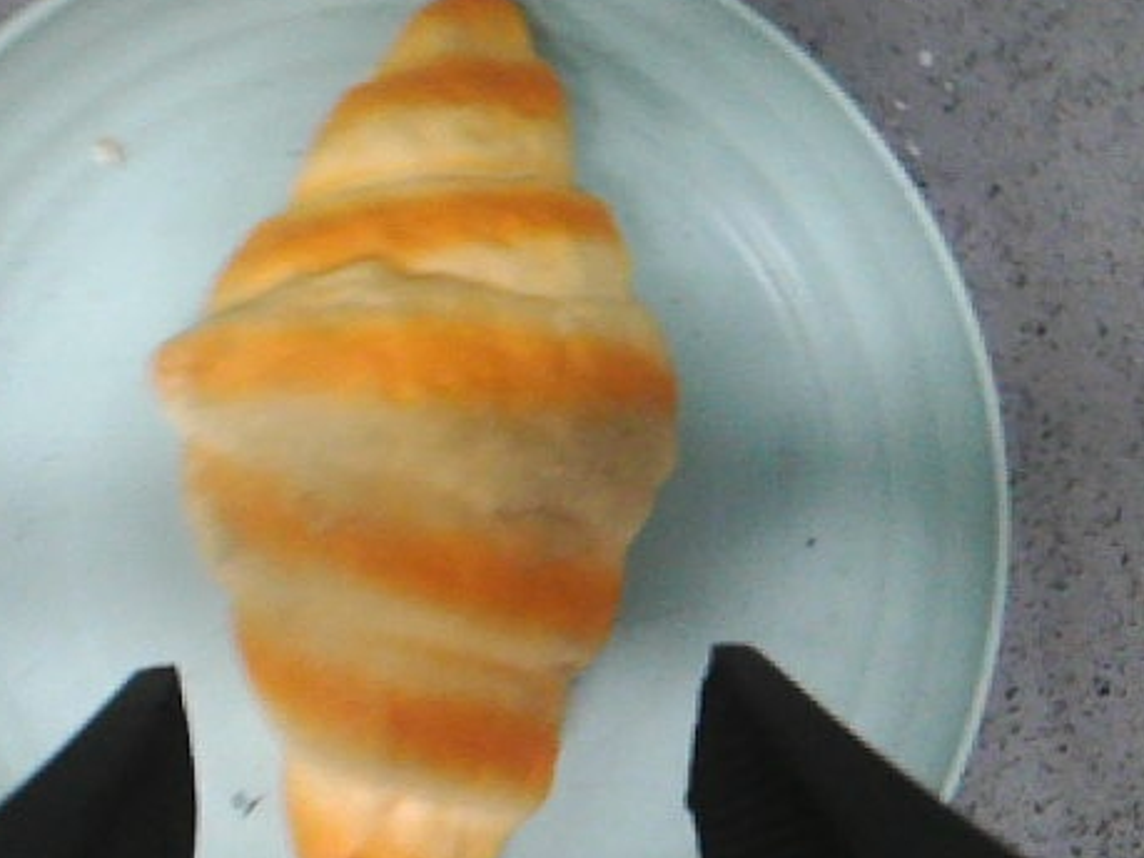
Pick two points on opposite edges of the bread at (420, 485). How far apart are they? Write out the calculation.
Physical size ~ 7.8 cm
Opposite edges: (208, 551), (675, 406)
Size in pixels = sqrt((675 - 208)**2 + (551 - 406)**2) = 489 px
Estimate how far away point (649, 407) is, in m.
0.196
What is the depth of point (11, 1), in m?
0.217
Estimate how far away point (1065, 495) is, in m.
0.256
